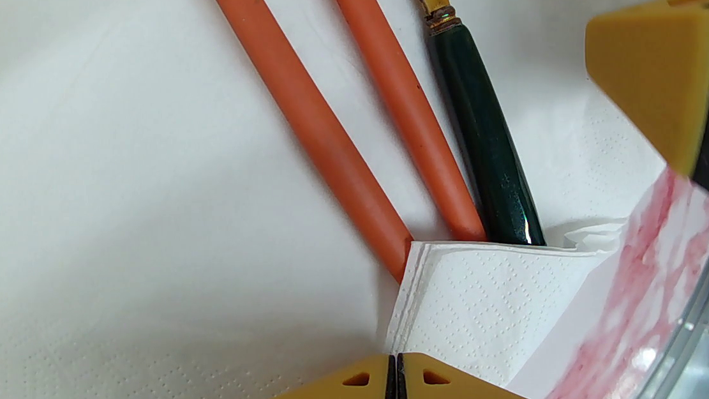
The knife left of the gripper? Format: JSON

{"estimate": false}

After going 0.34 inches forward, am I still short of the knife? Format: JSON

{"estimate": true}

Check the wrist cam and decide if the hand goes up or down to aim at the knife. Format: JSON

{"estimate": "up"}

